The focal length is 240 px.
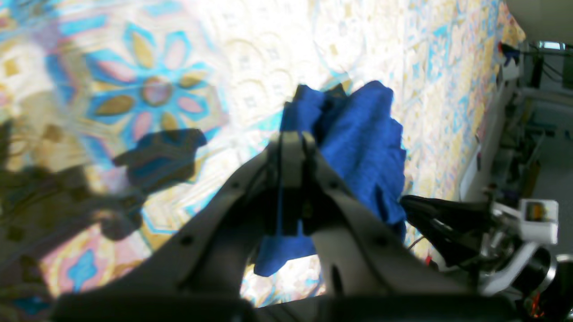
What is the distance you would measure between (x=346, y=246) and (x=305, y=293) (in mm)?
260

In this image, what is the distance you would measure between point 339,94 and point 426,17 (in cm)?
22.8

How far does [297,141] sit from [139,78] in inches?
3.88

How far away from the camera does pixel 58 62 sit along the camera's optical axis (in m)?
0.112

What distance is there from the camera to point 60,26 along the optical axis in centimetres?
11.0

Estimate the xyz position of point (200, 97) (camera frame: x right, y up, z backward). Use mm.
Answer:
(-59, 44, -160)

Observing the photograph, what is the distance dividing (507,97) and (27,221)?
54.58 inches

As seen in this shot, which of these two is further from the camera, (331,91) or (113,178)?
(331,91)

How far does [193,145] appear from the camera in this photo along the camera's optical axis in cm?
16.5

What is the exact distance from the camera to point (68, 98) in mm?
117

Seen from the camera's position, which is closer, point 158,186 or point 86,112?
point 86,112

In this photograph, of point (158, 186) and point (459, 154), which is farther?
point (459, 154)

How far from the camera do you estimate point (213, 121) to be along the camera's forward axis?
0.170 meters

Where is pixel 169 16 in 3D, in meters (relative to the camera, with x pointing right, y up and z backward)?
(-0.069, 0.084, -0.139)

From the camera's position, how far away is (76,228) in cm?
13.0

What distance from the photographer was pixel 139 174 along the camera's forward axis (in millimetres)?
146

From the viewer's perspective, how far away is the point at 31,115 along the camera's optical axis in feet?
0.361
